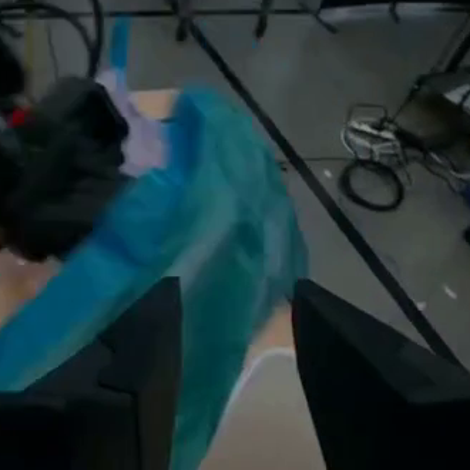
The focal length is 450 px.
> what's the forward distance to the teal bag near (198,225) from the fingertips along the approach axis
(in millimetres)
87
